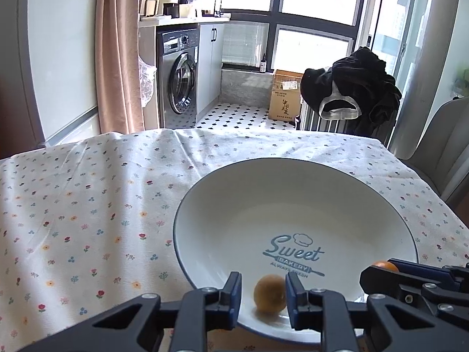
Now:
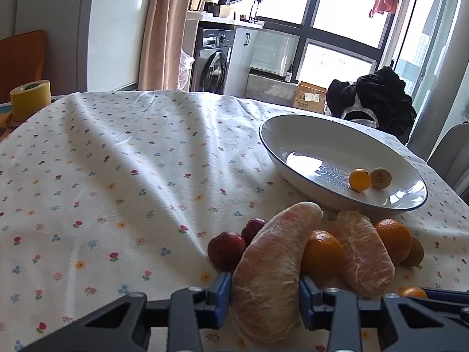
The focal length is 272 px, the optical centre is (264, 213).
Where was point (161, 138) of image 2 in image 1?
[78, 228]
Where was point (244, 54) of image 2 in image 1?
[213, 50]
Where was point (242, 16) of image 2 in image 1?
[205, 12]
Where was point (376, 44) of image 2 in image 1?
[351, 21]
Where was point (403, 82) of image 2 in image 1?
[383, 62]
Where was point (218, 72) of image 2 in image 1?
[187, 74]
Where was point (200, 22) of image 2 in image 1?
[157, 27]
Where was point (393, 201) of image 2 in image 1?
hidden
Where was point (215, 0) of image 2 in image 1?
[175, 0]
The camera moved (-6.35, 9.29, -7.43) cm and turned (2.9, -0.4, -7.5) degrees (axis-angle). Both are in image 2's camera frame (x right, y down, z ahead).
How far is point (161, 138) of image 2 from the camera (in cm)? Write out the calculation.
In image 1: (78, 228)
Lens distortion: too large to triangulate
Depth by eye ≈ 30.2 cm
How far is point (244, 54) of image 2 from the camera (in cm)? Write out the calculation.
In image 1: (213, 50)
Lens distortion: too large to triangulate
Depth by eye ≈ 218.8 cm
